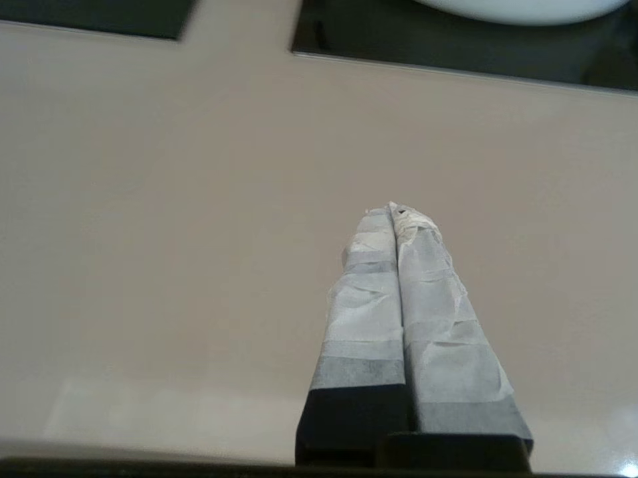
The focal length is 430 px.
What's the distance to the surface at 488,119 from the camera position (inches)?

approx. 11.9 inches

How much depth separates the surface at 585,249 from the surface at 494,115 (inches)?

approx. 2.0 inches

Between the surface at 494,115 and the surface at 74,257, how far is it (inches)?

approx. 11.4 inches

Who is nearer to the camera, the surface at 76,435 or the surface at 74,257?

the surface at 76,435

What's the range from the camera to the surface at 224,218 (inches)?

approx. 10.5 inches

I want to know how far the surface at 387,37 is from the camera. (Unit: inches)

approx. 13.3 inches

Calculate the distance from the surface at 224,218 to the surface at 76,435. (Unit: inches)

approx. 5.2 inches

